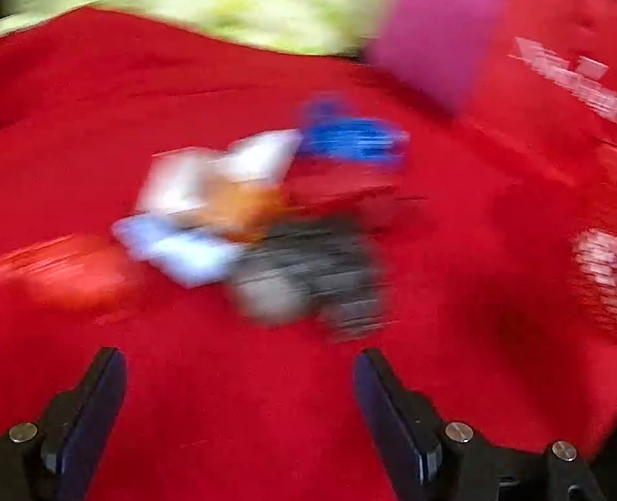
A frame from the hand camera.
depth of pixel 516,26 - 426 mm
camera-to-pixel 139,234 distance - 280 mm
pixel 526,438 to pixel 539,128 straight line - 424 mm
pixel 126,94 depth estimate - 482 mm
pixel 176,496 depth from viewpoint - 180 mm
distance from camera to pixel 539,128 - 482 mm
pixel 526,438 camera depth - 249 mm
